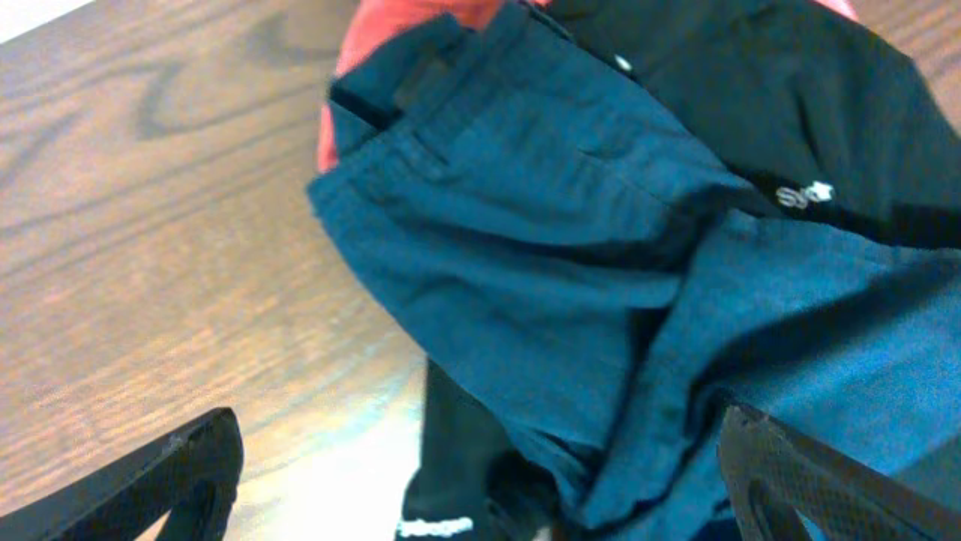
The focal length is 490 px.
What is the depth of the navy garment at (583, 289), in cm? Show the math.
Real size: about 34.4 cm
Edges: (346, 154), (897, 468)
Apparent size = sqrt((897 - 346)^2 + (468 - 154)^2) = 634 px
Distance from the camera = focal length * real size / apparent size = 490 * 34.4 / 634 = 26.6 cm
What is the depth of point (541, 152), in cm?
27.7
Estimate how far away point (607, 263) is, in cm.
27.1
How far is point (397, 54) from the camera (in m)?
0.272
